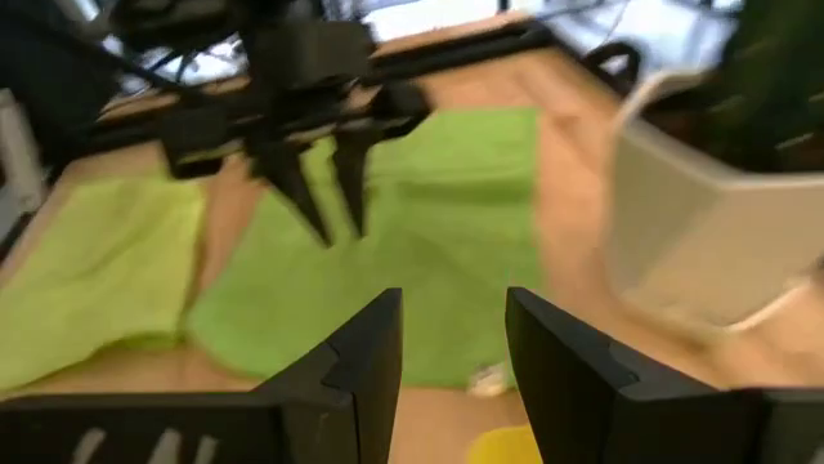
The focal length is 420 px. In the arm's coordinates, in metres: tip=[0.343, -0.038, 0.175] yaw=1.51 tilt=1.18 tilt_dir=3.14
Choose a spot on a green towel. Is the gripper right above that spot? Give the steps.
Green towel: at (447, 246)
Going straight down, the gripper lands: below the image
Gap right in the image: about -0.005 m
Gap up in the image: about 0.177 m
Image right, in the arm's axes = (cos(yaw), sin(yaw)) = (cos(1.51), sin(1.51)) = (0.061, 0.998)
Image up, in the arm's axes = (-sin(yaw), cos(yaw)) = (-0.998, 0.061)
Move = gap right * image right + gap up * image up = -0.005 * (0.061, 0.998) + 0.177 * (-0.998, 0.061) = (-0.177, 0.006) m
Target = tip + move = (0.343, -0.038) + (-0.177, 0.006) = (0.166, -0.032) m
Distance to move = sqrt((-0.177)^2 + 0.006^2) = 0.177 m
Lined up (within 0.02 m)? 0.177 >= 0.02, so no
